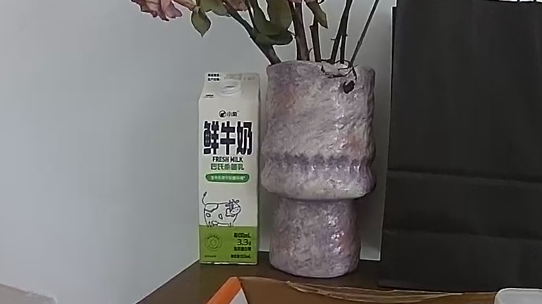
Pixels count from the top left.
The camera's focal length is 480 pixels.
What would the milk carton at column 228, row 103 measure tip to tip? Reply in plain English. 23.3 cm.
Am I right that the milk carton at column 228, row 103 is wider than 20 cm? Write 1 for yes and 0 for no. 0
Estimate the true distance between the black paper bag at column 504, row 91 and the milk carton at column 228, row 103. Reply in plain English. Roughly 31.5 cm in a straight line.
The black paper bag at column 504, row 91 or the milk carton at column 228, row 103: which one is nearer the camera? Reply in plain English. That's the black paper bag.
